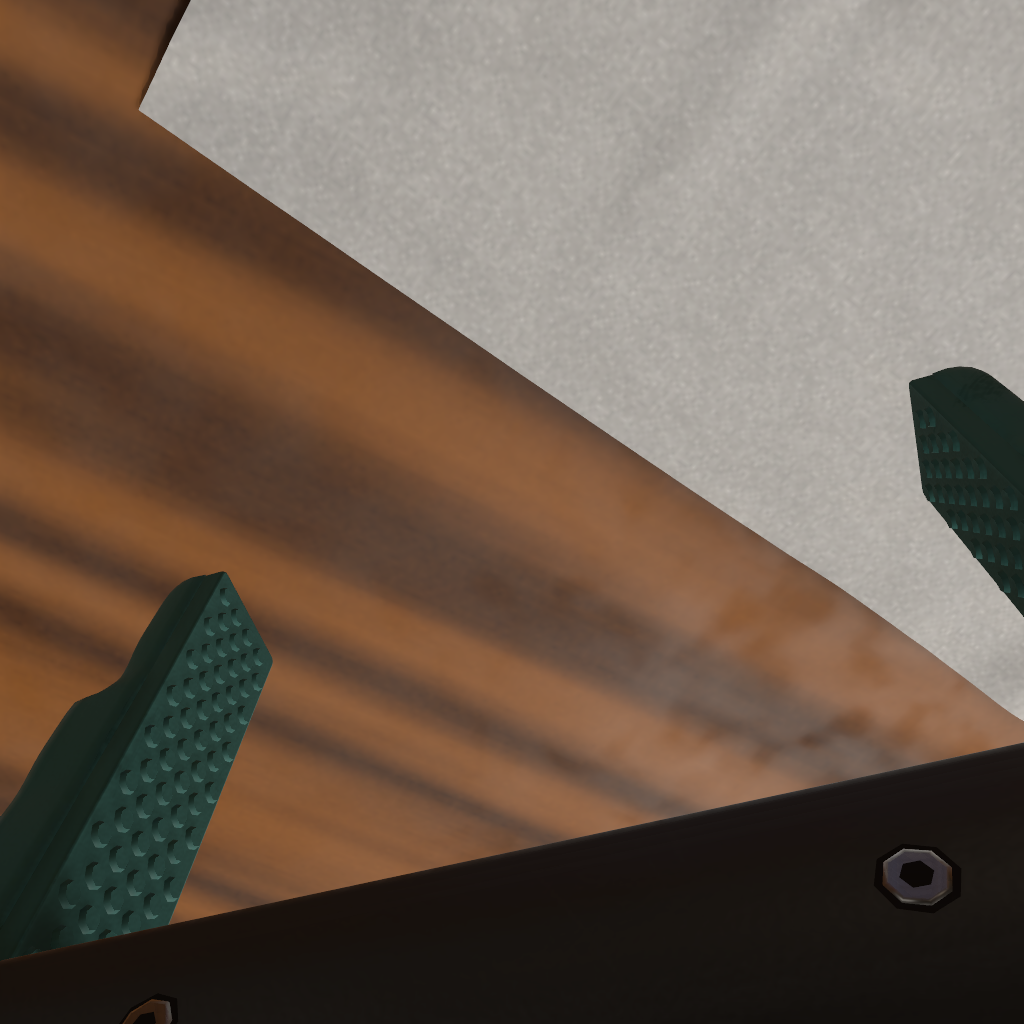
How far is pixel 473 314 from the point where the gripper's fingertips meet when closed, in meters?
0.12

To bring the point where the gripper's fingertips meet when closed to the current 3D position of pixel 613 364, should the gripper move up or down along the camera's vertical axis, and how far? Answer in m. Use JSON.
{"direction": "up", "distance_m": 0.044}

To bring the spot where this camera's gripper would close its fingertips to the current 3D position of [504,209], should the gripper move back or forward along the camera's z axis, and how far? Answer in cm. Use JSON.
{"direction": "forward", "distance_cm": 9.1}

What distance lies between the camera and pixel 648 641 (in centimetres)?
30.7

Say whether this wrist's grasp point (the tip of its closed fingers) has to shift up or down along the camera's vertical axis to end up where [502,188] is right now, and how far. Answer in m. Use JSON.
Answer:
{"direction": "up", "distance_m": 0.086}

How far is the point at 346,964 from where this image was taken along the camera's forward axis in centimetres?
6.2

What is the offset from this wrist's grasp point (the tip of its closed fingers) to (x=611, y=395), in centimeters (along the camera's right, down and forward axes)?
(2.0, -3.6, 11.4)

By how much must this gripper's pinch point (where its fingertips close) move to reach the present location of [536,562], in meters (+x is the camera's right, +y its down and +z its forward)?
(-0.001, 0.013, 0.142)

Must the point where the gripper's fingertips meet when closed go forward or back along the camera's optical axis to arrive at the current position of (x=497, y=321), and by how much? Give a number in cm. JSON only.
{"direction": "forward", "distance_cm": 10.4}

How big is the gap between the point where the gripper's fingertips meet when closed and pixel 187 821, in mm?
70

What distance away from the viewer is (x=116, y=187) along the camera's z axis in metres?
0.24

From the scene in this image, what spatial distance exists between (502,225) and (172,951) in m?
0.21

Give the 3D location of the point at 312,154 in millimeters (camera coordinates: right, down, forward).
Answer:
(-50, -90, 238)

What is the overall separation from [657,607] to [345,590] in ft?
0.33

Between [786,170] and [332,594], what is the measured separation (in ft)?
0.59

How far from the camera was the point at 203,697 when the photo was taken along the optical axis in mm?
139

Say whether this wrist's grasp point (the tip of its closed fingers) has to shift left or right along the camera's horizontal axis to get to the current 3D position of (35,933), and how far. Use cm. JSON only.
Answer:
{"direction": "left", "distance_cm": 5.7}

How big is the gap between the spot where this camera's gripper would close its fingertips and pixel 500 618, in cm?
15.6

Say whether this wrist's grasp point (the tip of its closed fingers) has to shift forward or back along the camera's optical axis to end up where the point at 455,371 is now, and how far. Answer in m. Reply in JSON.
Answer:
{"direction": "forward", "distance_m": 0.113}

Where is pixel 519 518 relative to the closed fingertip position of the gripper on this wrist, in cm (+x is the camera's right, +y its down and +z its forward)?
(-0.6, -0.1, 13.5)
